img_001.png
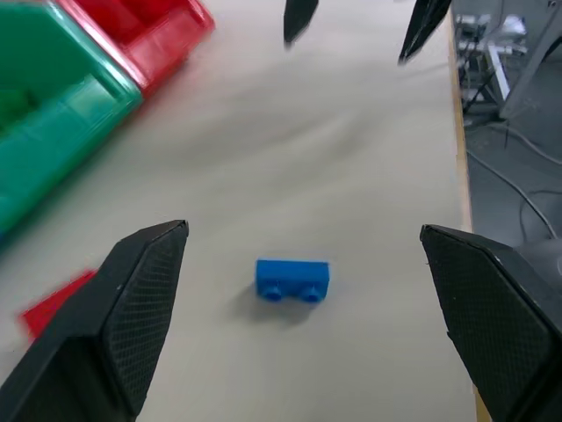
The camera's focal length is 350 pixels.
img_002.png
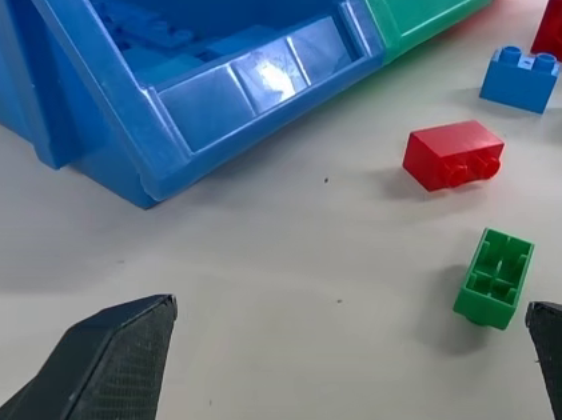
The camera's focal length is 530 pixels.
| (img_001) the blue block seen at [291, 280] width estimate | 0.017 metres |
